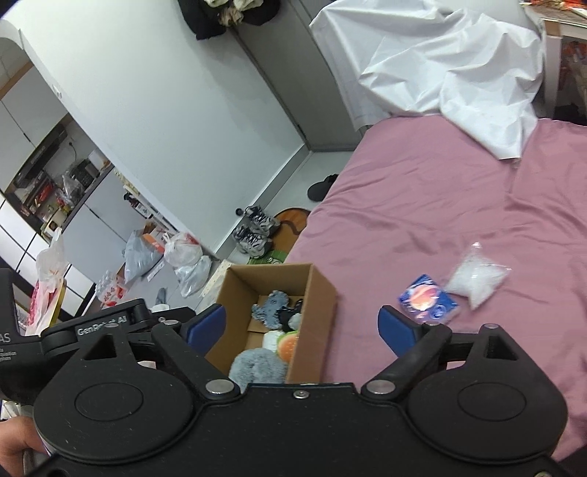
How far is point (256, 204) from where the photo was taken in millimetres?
1547

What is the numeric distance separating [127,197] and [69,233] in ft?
3.279

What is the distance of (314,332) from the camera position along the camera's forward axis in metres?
0.333

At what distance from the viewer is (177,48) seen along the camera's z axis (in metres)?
1.014

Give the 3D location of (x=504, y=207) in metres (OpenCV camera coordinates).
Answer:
(0.315, -0.053, 0.338)

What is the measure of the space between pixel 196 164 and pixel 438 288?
126.6 cm

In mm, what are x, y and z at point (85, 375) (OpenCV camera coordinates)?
(-55, 34, 48)

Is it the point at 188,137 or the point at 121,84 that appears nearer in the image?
the point at 121,84

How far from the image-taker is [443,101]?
0.528 meters

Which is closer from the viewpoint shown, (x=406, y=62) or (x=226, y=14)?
(x=406, y=62)

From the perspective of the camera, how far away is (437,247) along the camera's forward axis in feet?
1.203

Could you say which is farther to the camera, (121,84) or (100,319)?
(121,84)

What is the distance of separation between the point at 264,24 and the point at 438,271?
140.4 cm

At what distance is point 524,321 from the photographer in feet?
0.765

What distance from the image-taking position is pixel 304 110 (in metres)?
1.502

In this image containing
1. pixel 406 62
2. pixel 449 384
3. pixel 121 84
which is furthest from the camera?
pixel 121 84

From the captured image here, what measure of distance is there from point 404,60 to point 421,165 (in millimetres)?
367

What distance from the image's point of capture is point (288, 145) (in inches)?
64.89

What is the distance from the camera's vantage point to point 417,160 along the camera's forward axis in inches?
19.78

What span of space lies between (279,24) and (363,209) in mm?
1163

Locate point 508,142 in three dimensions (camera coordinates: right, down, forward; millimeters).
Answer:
(381, -182, 372)

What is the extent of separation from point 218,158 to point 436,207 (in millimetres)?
1199

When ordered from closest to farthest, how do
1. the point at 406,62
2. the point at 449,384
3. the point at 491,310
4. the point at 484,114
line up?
the point at 449,384 → the point at 491,310 → the point at 484,114 → the point at 406,62
